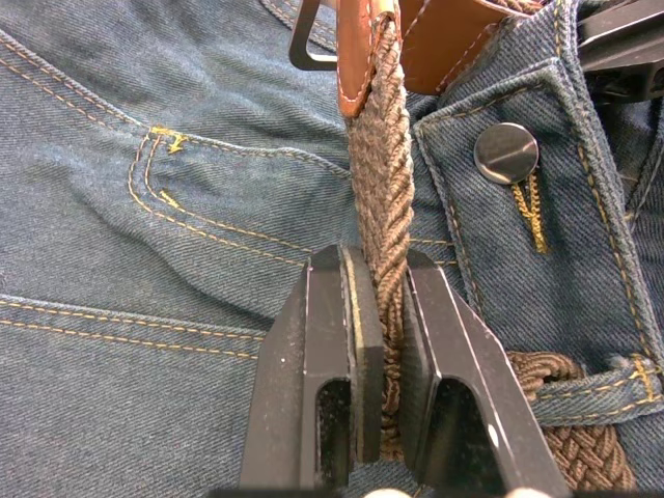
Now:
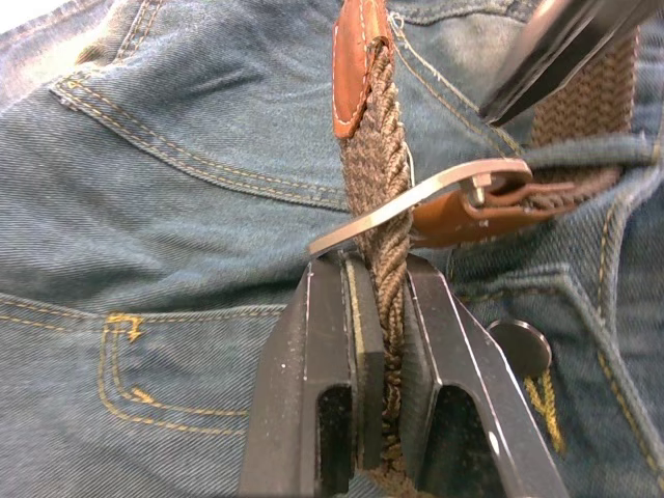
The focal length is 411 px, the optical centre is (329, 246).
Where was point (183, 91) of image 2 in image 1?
out of view
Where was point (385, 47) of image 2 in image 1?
moved
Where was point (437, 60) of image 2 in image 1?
out of view
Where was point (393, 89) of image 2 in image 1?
moved
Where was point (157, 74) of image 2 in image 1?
out of view
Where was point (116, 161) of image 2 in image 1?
out of view
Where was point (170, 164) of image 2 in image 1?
out of view
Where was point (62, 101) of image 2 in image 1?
out of view
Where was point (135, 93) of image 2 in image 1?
out of view
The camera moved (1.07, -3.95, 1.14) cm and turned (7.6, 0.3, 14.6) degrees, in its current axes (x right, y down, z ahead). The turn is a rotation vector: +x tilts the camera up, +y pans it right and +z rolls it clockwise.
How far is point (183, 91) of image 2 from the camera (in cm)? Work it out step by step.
Same point in image 1: out of view, so can't triangulate
Depth by eye ≈ 19.5 cm
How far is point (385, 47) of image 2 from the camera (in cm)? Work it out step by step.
Same point in image 1: it moved, so can't triangulate
Depth by eye ≈ 7.7 cm
